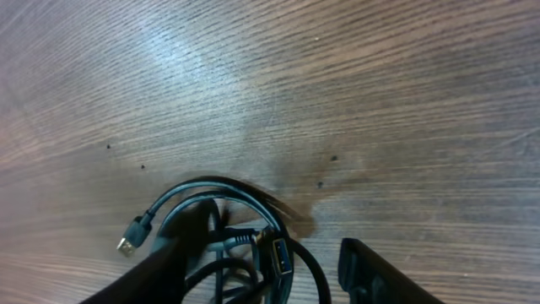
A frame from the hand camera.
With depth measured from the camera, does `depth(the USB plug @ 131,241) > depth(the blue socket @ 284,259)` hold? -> Yes
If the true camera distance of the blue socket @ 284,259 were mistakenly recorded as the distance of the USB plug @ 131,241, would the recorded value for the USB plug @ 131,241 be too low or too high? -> Too low
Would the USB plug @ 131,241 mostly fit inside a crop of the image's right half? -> No
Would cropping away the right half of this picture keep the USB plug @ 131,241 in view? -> Yes
